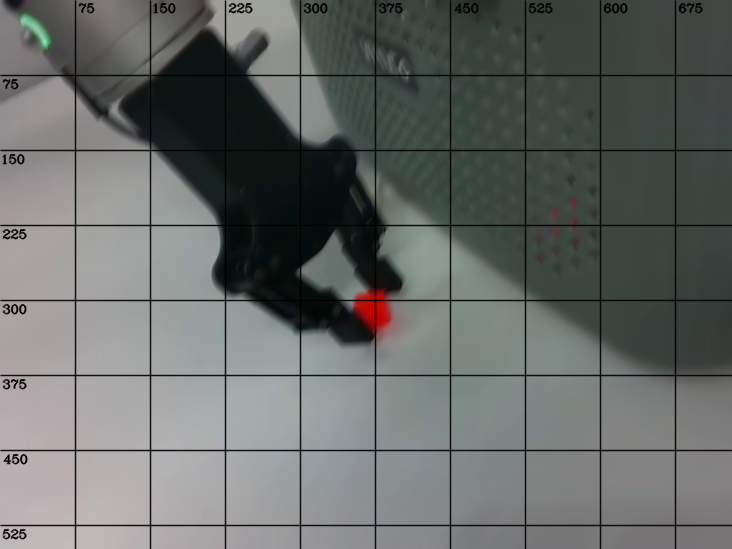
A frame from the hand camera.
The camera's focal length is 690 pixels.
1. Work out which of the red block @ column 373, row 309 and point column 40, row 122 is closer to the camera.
The red block @ column 373, row 309
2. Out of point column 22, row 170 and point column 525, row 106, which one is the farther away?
Point column 22, row 170
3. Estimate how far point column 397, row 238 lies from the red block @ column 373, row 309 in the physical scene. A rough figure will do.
6 cm
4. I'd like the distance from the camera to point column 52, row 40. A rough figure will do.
23 cm
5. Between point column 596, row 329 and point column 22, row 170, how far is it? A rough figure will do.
48 cm
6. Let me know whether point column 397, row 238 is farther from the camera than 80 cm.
Nope
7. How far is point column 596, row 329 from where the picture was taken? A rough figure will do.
30 cm
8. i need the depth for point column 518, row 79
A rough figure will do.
24 cm
